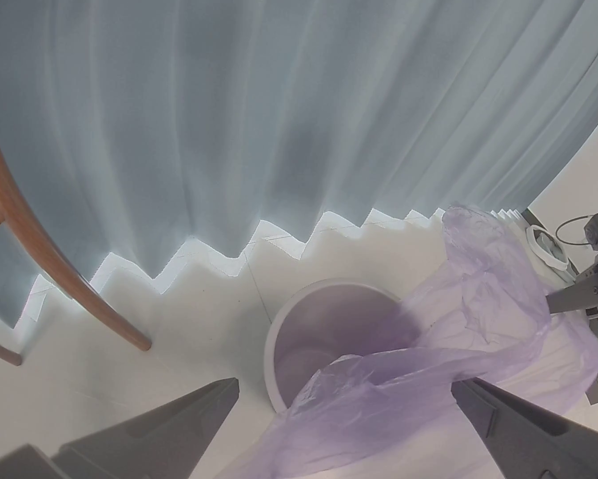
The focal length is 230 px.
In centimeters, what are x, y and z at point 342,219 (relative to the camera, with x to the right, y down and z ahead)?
(15.4, -7.2, 80.9)

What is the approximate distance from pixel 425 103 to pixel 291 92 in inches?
11.74

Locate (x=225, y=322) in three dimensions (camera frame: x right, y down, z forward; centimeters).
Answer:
(-16.8, 17.9, 49.0)

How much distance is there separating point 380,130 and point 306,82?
23.9cm

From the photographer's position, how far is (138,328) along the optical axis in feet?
1.434

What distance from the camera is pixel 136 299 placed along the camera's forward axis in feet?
1.569

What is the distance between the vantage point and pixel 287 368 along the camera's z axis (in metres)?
0.444

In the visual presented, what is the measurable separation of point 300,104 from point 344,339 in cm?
46.7

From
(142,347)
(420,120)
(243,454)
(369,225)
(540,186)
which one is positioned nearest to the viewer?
(243,454)

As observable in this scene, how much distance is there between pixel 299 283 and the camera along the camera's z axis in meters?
0.597

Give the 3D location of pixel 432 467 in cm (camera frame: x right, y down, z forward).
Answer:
(27.4, 49.8, 29.8)

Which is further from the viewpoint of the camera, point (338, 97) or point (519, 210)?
point (519, 210)

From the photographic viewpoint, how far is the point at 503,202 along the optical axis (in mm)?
1110

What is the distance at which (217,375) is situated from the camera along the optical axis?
407 millimetres

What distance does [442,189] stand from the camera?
2.582 ft

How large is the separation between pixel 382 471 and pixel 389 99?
32.31 inches

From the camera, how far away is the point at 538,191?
122.4 cm

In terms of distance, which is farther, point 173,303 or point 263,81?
point 173,303

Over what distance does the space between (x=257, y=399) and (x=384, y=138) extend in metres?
0.661

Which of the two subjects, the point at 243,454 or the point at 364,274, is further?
the point at 364,274

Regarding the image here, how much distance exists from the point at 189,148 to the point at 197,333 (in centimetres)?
36.7

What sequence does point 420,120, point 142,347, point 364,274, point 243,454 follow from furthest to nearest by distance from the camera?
point 364,274 → point 420,120 → point 142,347 → point 243,454

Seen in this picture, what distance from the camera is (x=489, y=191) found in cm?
94.1
